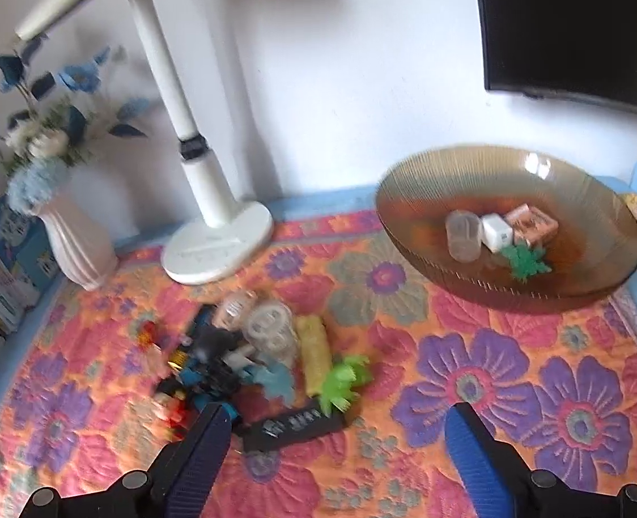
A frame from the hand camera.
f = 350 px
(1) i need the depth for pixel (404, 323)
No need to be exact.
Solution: About 29 cm
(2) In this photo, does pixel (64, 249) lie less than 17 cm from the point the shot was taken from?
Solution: No
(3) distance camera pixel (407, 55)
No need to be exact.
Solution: About 40 cm
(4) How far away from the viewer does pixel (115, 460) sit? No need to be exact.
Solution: About 23 cm
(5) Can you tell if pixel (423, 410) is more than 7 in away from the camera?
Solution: Yes
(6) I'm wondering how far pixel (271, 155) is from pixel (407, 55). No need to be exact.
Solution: About 24 cm
